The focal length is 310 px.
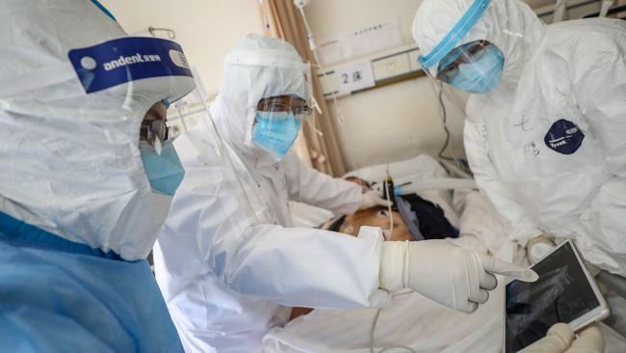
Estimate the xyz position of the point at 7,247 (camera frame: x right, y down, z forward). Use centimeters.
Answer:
(-47, 11, 48)

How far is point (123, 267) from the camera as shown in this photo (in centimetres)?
65

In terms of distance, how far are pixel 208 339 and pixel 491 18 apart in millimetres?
1517

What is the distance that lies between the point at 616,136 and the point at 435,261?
0.73 m

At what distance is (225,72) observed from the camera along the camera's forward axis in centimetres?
119

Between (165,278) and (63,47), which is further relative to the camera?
(165,278)

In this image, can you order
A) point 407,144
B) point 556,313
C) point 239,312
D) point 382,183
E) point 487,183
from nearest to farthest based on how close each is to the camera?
1. point 556,313
2. point 239,312
3. point 487,183
4. point 382,183
5. point 407,144

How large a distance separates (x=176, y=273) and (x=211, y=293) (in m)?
0.13

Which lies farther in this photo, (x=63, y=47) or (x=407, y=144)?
(x=407, y=144)

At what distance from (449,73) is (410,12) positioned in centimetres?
87

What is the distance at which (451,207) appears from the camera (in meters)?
1.67

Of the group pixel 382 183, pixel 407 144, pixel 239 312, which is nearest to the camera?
pixel 239 312

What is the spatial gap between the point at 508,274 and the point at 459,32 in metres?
0.86

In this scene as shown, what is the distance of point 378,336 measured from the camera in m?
0.91

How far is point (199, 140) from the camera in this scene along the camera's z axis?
1.10m

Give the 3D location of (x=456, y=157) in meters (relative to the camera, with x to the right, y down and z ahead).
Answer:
(1.02, -0.13, 2.20)

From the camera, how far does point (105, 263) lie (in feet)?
2.00

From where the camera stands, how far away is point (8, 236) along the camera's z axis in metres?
0.49

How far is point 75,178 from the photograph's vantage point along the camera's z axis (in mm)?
521

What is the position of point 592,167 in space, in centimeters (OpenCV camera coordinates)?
(96, -3, 106)

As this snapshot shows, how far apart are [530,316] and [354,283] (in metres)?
0.42

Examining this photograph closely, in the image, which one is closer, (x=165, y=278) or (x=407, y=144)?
(x=165, y=278)

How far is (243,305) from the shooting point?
102cm
